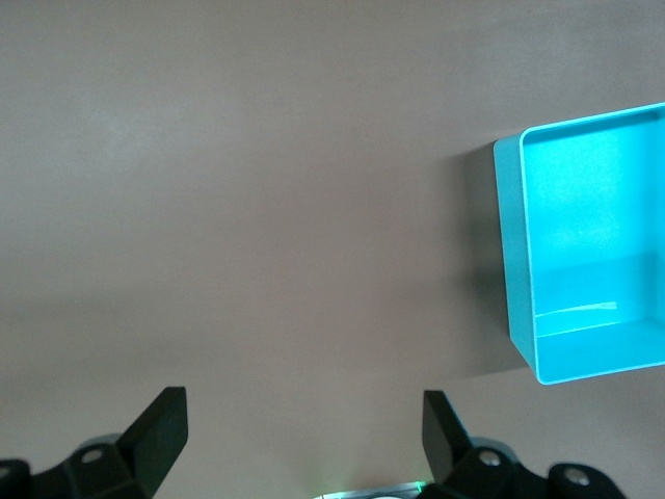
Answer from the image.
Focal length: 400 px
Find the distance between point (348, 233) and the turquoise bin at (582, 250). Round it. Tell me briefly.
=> Best guess: 34 centimeters.
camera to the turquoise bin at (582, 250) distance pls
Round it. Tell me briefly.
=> Around 57 centimeters.
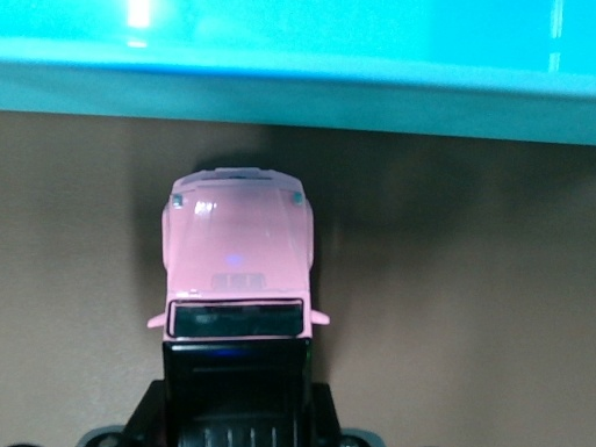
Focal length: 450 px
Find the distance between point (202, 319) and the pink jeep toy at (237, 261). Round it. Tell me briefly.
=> Best guess: 2 centimeters.
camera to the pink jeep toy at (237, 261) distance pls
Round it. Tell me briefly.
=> Around 14 centimeters.
